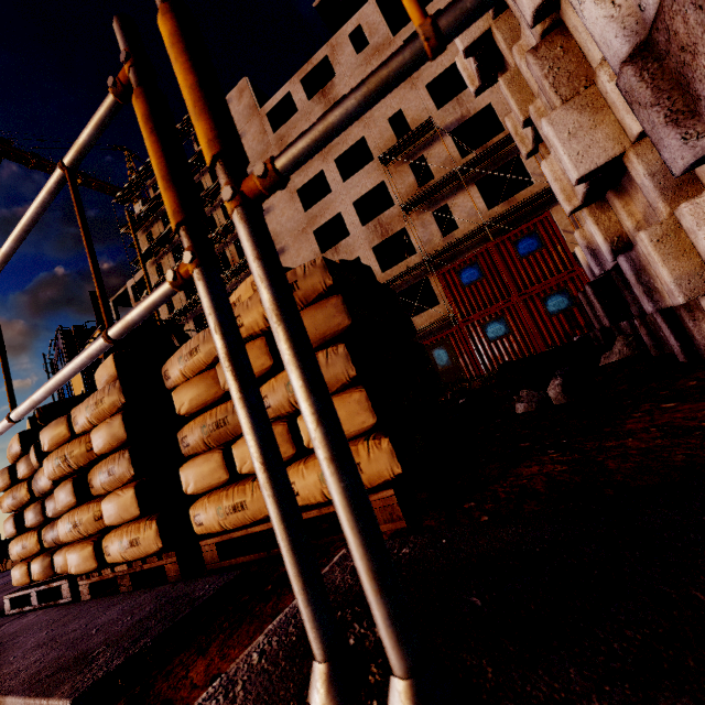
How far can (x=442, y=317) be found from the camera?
872 inches

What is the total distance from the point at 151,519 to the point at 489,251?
15658 mm

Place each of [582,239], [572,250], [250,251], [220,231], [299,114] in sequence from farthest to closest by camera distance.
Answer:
[220,231], [299,114], [572,250], [582,239], [250,251]

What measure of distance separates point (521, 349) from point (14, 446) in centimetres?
1513

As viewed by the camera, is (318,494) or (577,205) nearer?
(318,494)

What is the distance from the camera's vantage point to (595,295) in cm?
275

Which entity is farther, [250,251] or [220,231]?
[220,231]

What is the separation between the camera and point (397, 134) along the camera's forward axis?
28.4m

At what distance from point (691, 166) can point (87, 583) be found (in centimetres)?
354

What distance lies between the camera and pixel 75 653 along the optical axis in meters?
1.20

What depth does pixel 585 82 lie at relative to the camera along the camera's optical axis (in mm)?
1747

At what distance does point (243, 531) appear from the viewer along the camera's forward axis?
1667 millimetres

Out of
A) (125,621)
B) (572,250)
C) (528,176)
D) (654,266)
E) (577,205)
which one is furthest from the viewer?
(528,176)

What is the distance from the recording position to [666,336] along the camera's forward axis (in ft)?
6.91

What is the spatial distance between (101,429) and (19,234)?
1297mm

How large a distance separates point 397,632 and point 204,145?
790mm

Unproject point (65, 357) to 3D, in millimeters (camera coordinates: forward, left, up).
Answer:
(6855, 5581, -96)

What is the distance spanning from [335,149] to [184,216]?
31175mm

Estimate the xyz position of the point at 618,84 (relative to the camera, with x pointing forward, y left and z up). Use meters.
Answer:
(1.14, -0.86, 0.87)

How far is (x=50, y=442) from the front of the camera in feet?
7.59

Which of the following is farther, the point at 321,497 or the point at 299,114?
the point at 299,114

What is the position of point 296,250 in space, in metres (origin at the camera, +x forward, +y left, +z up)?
(29.48, 4.65, 8.52)

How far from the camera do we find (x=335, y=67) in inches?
1084
